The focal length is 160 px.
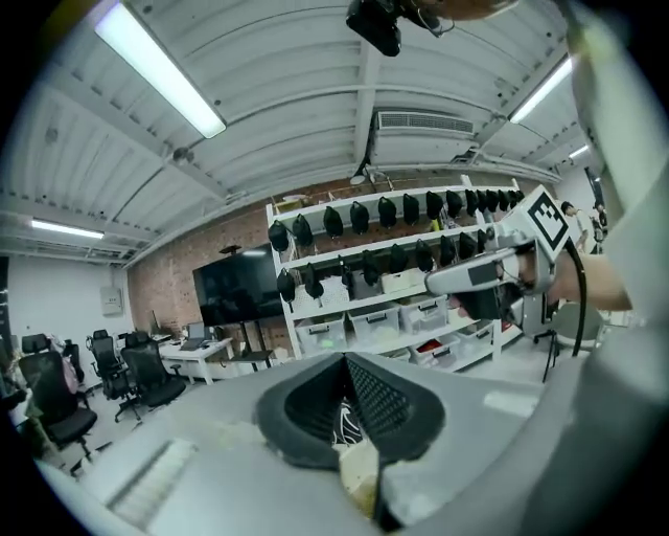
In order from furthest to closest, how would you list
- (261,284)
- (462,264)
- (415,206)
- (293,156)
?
1. (293,156)
2. (261,284)
3. (415,206)
4. (462,264)

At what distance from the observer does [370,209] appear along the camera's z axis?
53.35 inches

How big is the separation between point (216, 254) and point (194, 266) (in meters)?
0.51

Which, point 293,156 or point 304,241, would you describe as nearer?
point 304,241

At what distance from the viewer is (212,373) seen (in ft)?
6.12

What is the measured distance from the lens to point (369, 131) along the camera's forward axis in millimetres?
1415

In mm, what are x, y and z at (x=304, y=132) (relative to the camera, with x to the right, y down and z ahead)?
(-356, -1517, 1379)

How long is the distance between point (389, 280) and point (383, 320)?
1.119 ft

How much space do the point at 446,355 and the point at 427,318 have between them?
405 mm

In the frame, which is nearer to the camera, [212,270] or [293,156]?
[212,270]

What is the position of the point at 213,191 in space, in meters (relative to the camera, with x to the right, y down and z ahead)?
(-1.622, -1.054, 1.631)

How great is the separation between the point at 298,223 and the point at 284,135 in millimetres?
1153

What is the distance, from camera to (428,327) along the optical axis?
121.9 cm

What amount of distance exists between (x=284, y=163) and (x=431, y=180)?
6.567ft

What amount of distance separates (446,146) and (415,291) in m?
1.82

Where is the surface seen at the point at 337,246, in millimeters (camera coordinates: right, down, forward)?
(-2, -290, 1837)

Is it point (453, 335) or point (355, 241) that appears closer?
point (453, 335)

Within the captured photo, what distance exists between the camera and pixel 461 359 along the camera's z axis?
1.16 meters

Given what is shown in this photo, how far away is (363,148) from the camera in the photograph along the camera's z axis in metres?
1.55

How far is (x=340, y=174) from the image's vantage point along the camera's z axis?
5.835 feet

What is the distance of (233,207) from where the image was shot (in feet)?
6.08

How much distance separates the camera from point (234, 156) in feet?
4.65

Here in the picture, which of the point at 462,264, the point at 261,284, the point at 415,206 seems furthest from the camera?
the point at 261,284
